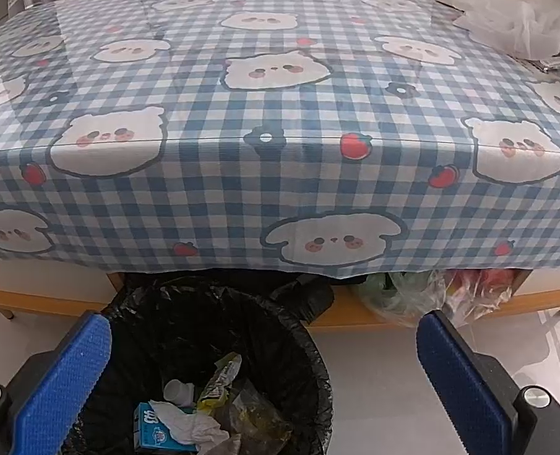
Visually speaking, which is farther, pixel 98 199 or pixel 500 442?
pixel 98 199

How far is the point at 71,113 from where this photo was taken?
0.305m

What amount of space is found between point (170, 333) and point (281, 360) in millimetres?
142

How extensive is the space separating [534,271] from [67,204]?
591 mm

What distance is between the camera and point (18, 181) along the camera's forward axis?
0.931 ft

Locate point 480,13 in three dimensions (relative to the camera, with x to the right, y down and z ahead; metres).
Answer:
(0.299, -0.310, 0.440)

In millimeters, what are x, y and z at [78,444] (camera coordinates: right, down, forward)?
(-200, 223, 301)

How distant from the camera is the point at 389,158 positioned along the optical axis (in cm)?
27.3

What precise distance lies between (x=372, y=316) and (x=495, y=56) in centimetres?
38.5

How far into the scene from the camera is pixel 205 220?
0.323 m

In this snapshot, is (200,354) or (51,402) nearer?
(51,402)

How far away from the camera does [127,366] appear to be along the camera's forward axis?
0.430 meters

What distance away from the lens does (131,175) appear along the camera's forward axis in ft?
0.928

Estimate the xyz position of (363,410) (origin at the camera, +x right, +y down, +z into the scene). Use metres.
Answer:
(0.137, 0.297, 0.561)

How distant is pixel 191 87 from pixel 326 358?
0.490m

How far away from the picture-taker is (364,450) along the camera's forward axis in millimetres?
515

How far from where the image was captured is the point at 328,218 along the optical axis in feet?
1.050

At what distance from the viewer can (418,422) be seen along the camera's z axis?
1.778 ft

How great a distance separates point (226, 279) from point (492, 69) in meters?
0.400

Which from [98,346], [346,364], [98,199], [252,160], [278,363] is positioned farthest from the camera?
[346,364]

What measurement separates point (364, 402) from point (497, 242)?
0.358m

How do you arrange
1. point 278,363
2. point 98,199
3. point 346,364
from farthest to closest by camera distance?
1. point 346,364
2. point 278,363
3. point 98,199
